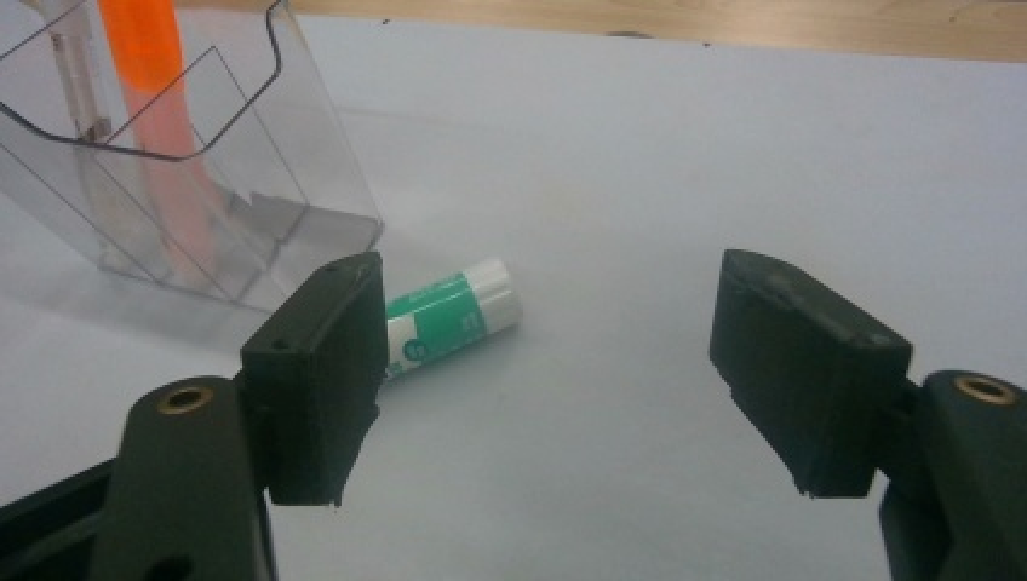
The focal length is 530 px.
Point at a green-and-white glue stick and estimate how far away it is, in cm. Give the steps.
Position in the image: (454, 318)
Edges: (431, 285), (459, 349)
Span in pixels = √((459 − 431)² + (349 − 285)²) = 70 px
True span ≈ 2.4 cm
Distance from the camera = focal length × true span ÷ span in pixels = 530 × 2.4 ÷ 70 = 18.2 cm
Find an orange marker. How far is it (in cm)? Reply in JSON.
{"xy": [151, 85], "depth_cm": 17.1}
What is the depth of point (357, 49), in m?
0.329
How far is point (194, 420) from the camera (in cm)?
6.3
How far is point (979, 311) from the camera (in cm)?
18.2
